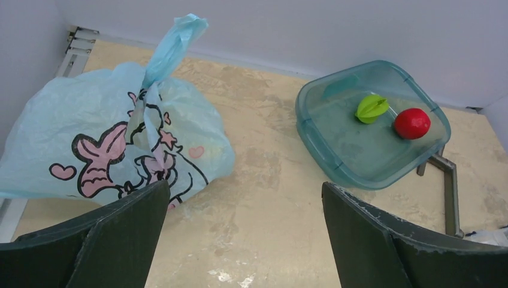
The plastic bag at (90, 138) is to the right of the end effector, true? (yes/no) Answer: no
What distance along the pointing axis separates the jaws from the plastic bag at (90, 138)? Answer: about 0.099 m
